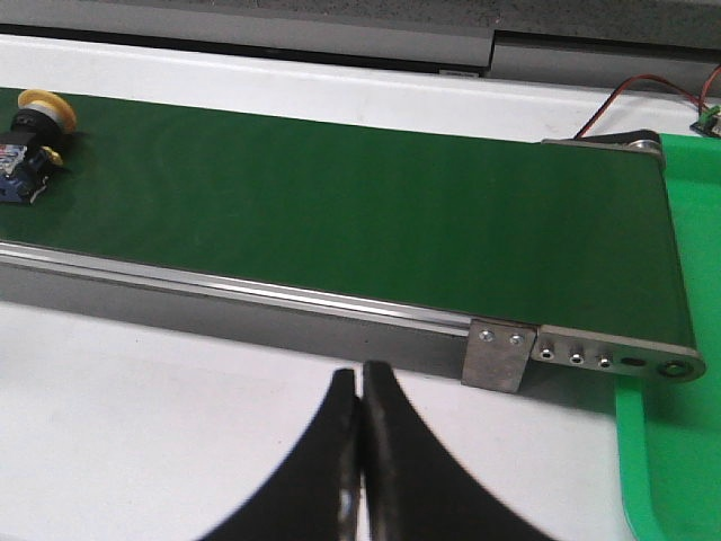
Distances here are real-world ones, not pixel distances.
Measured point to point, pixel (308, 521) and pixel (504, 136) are forty-four centimetres apart.
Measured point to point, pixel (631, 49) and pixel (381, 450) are forty-eight centimetres apart.
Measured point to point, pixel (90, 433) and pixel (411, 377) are twenty centimetres apart.
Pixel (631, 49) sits forty-six centimetres from the camera.
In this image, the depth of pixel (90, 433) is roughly thirty-four centimetres.
